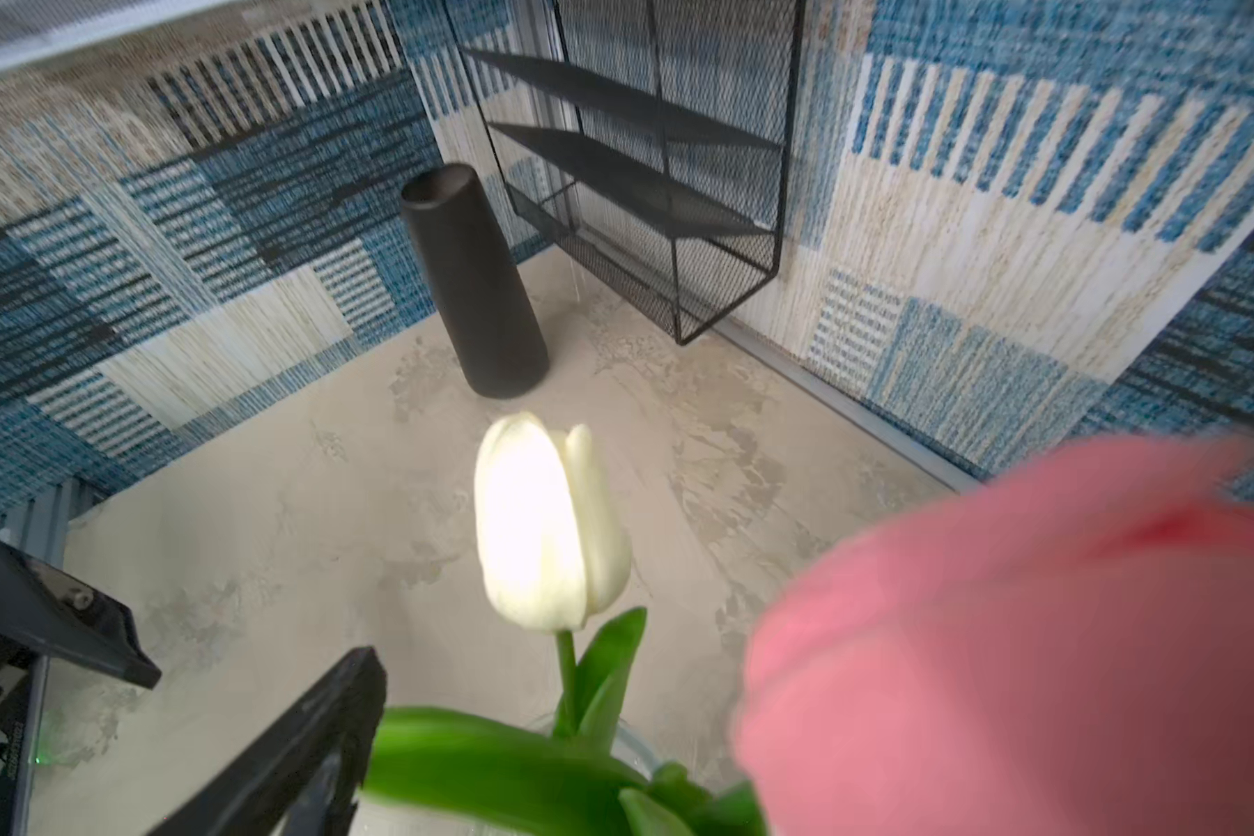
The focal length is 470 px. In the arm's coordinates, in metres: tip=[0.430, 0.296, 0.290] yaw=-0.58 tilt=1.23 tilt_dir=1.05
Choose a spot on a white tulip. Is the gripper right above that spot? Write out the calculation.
White tulip: at (556, 552)
Spot straight below the gripper: (643, 820)
Error right in the image: about -0.001 m
Error up in the image: about 0.017 m
Image right, in the arm's axes = (cos(yaw), sin(yaw)) = (cos(-0.58), sin(-0.58)) = (0.836, -0.548)
Image up, in the arm's axes = (-sin(yaw), cos(yaw)) = (0.548, 0.836)
Move = error right * image right + error up * image up = -0.001 * (0.836, -0.548) + 0.017 * (0.548, 0.836) = (0.008, 0.015) m
Target = tip + move = (0.430, 0.296) + (0.008, 0.015) = (0.438, 0.311) m
Length of the move = sqrt(0.008^2 + 0.015^2) = 0.017 m
Lined up (within 0.02 m)? 0.017 < 0.02, so yes
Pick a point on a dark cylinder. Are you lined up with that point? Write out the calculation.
Dark cylinder: at (458, 242)
Spot straight below the gripper: (643, 820)
Error right in the image: about -0.113 m
Error up in the image: about 0.347 m
Image right, in the arm's axes = (cos(yaw), sin(yaw)) = (cos(-0.58), sin(-0.58)) = (0.836, -0.548)
Image up, in the arm's axes = (-sin(yaw), cos(yaw)) = (0.548, 0.836)
Move = error right * image right + error up * image up = -0.113 * (0.836, -0.548) + 0.347 * (0.548, 0.836) = (0.096, 0.352) m
Target = tip + move = (0.430, 0.296) + (0.096, 0.352) = (0.526, 0.648) m
Length of the move = sqrt(0.096^2 + 0.352^2) = 0.365 m
Lined up (within 0.02 m)? 0.365 >= 0.02, so no
